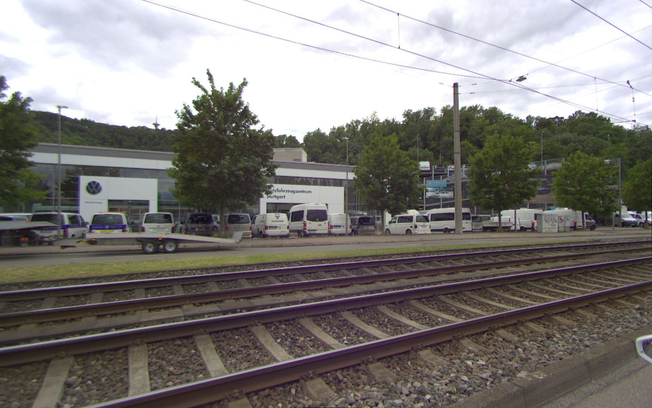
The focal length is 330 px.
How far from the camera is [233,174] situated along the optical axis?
18.9 metres

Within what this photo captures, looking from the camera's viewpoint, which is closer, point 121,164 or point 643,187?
point 121,164

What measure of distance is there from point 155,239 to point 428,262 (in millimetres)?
10394

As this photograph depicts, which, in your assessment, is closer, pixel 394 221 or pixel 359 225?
pixel 359 225

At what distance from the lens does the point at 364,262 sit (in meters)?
9.19

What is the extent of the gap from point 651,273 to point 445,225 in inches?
875

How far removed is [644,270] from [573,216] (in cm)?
3451

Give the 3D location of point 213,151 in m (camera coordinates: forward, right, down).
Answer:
(19.92, -6.85, -3.16)

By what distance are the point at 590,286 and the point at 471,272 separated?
2202 millimetres

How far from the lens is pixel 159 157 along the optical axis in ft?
98.0

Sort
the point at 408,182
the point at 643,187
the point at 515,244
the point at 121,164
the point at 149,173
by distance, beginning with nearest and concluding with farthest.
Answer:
the point at 515,244 → the point at 408,182 → the point at 121,164 → the point at 149,173 → the point at 643,187

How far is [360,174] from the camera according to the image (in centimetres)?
2390

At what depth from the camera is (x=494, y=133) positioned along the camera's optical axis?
101 feet

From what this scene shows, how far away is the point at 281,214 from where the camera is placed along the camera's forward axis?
77.7ft

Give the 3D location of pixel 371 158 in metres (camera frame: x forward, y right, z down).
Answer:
(23.91, 3.09, -3.32)

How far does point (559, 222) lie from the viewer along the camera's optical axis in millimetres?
30324

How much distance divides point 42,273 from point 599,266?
1344cm

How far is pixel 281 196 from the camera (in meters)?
34.1

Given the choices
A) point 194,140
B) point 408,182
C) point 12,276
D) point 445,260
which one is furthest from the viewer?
point 408,182

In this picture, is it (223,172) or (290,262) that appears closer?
(290,262)

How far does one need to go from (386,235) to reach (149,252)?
44.7ft

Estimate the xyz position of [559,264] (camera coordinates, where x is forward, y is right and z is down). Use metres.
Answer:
(9.06, 6.26, 1.51)

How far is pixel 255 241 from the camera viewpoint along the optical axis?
17281 mm
